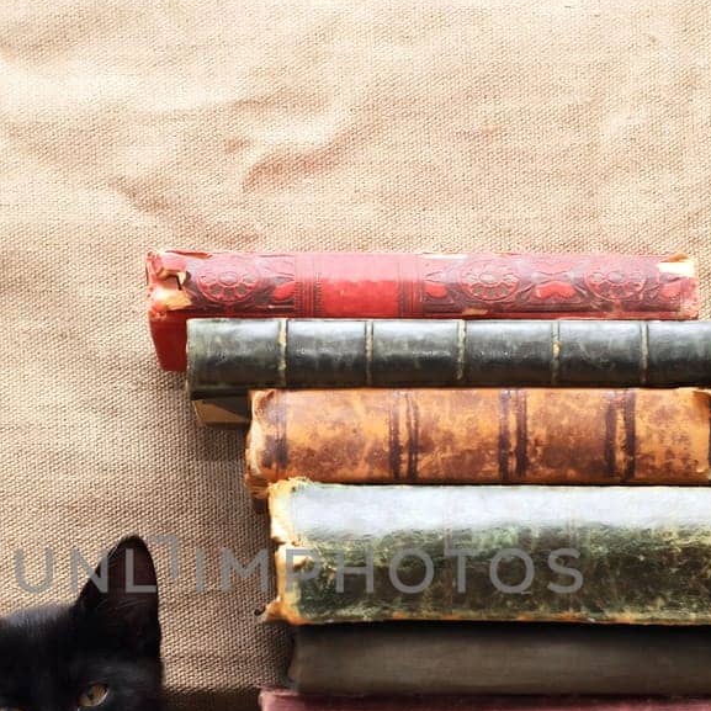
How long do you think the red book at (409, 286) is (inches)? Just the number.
8.3

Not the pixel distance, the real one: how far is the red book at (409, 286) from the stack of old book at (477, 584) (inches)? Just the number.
5.0

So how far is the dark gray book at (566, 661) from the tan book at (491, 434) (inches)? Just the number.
3.5

